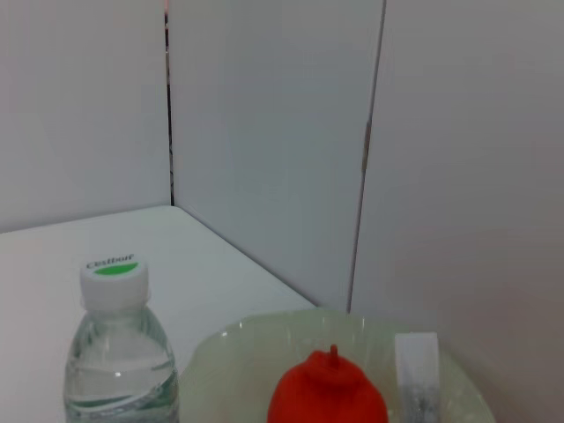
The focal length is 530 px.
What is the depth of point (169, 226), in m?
0.763
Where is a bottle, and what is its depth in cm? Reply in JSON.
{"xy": [120, 372], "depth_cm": 27.1}
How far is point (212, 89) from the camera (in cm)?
67.5
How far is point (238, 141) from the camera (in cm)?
65.1
